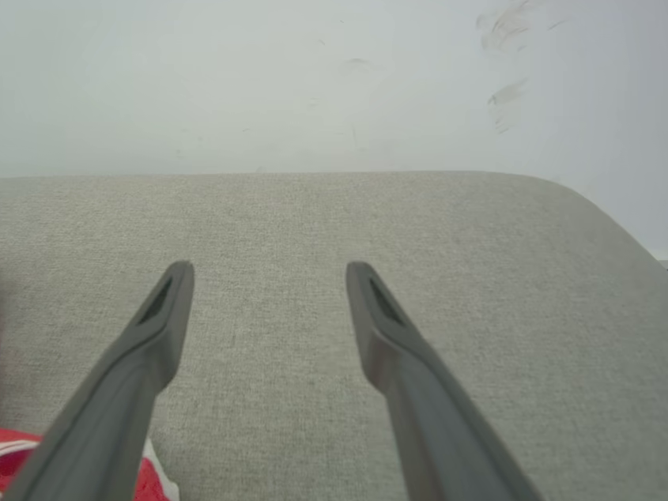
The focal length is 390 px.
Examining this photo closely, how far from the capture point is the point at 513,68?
0.548 m

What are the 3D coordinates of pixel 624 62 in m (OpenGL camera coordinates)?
(0.376, 0.245, -0.556)

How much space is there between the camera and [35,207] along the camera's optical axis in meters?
0.329

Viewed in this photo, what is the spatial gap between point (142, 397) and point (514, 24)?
606mm

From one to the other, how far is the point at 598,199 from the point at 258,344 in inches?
25.70

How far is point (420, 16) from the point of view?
19.72 inches

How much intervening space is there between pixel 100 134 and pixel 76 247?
0.348m

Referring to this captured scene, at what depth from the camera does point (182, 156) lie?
57.2cm

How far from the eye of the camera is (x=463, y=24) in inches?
20.14

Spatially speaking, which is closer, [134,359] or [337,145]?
[134,359]

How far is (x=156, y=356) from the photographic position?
7.1 cm

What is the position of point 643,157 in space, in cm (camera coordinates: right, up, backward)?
(45.3, 13.7, -63.7)

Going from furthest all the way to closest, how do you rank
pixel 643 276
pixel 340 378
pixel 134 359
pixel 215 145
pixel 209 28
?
pixel 215 145 → pixel 209 28 → pixel 643 276 → pixel 340 378 → pixel 134 359

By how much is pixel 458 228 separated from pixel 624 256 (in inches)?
4.88

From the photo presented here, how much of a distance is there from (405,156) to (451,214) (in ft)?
0.905

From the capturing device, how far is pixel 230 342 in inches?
8.67

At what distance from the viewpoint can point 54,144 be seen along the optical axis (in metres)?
0.539

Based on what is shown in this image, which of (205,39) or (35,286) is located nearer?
(35,286)

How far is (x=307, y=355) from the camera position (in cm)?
22.0

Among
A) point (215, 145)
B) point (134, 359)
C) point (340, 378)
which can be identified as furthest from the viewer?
point (215, 145)

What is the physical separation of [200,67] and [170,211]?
0.279 m

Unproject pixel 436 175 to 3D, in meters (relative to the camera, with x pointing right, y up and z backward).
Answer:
(0.104, 0.077, -0.423)

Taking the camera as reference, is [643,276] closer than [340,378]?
No
